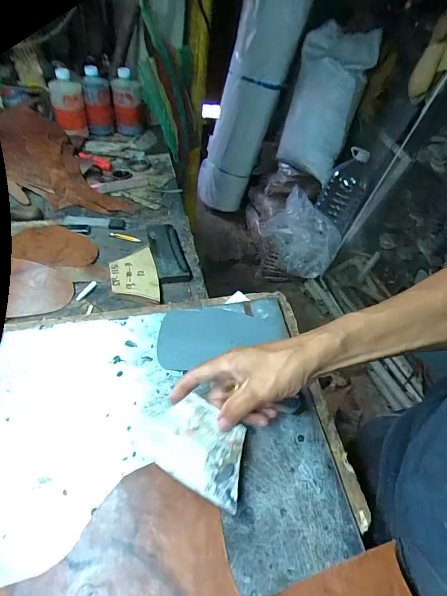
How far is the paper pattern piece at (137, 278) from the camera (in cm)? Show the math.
Endpoints: (147, 246), (147, 300)
True span ≈ 8.8 cm
Span in the image = 300 - 246 = 54 px
Focal length ≈ 350 px
Distance = focal length * true span / span in the image = 350 * 8.8 / 54 = 57.0 cm
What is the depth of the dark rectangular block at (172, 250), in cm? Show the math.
Endpoints: (159, 224), (177, 282)
True span ≈ 10.8 cm
Span in the image = sqrt((177 - 159)^2 + (282 - 224)^2) = 61 px
Distance = focal length * true span / span in the image = 350 * 10.8 / 61 = 62.0 cm
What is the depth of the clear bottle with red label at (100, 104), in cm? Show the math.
Endpoints: (92, 65), (103, 136)
True span ≈ 18.9 cm
Span in the image = sqrt((103 - 92)^2 + (136 - 65)^2) = 72 px
Distance = focal length * true span / span in the image = 350 * 18.9 / 72 = 91.9 cm
